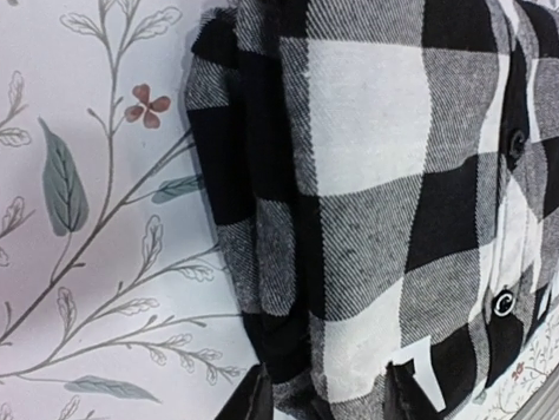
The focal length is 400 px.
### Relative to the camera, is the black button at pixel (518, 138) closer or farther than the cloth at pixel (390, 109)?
Farther.

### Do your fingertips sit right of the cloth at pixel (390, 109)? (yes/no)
No.

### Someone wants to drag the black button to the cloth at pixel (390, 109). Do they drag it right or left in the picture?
Left.

